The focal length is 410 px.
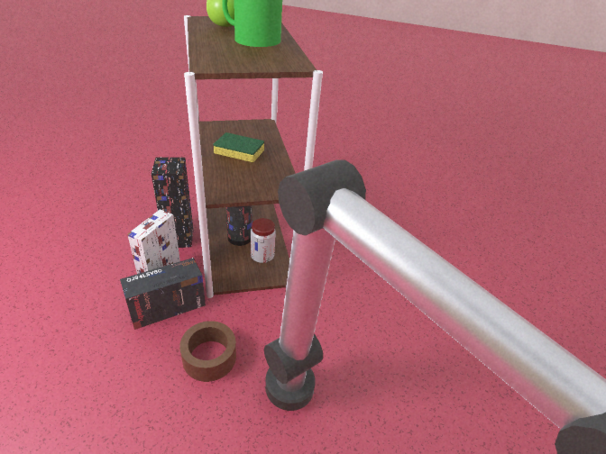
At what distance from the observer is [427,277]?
392 mm

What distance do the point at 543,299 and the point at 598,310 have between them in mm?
122

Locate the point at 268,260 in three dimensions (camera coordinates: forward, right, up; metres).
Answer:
(1.023, -0.090, -0.084)

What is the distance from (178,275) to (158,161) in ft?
0.939

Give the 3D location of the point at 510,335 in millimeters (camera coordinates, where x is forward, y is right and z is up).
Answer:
(356, 174, -91)

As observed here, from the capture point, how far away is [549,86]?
89.65 inches

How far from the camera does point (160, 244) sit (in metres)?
0.877

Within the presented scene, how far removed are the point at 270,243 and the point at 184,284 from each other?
23.5 centimetres

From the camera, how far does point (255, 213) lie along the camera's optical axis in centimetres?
118.7

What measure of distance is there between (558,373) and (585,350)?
0.723m

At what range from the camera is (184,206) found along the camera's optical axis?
98.0 cm

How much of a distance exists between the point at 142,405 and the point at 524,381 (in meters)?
0.638

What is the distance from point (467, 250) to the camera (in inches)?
45.15

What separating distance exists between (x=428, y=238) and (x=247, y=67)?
73.6 cm

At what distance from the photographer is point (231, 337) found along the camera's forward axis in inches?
31.65

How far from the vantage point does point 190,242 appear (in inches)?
41.49

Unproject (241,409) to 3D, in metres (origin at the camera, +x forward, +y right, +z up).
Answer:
(0.743, -0.114, -0.332)

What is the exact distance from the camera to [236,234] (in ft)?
3.436
